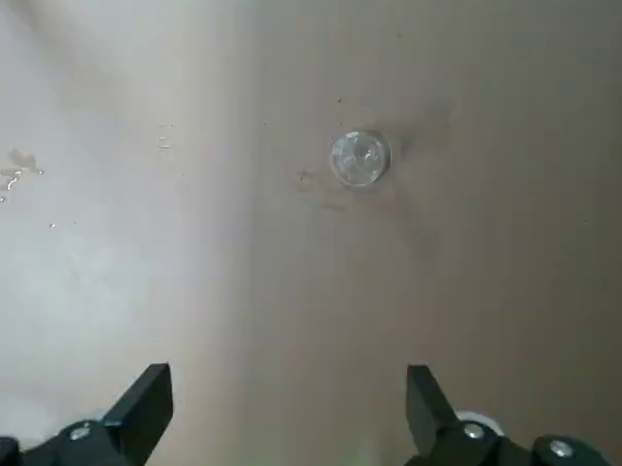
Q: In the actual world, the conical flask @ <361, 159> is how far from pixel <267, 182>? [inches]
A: About 6.0 inches, straight-line.
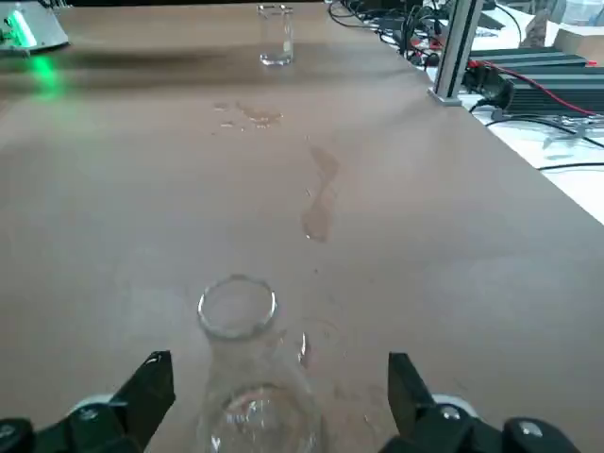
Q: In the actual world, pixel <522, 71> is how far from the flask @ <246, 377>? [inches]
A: About 31.1 inches, straight-line.
